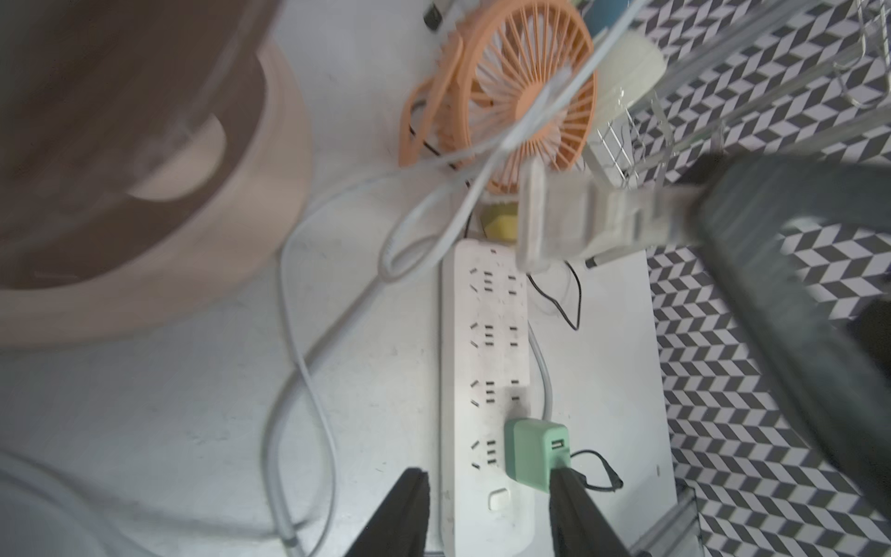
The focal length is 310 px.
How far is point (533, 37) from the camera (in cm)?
23.4
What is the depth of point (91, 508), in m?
0.14
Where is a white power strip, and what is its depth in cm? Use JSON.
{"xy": [487, 511], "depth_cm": 24.4}
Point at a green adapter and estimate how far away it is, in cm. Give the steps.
Position in the image: (536, 439)
Edges: (505, 455), (570, 455)
Apparent span = 570 - 505 = 65 px
True span ~ 5.1 cm
Depth = focal length * true span / apparent span = 310 * 5.1 / 65 = 24.3 cm
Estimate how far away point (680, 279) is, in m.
0.59
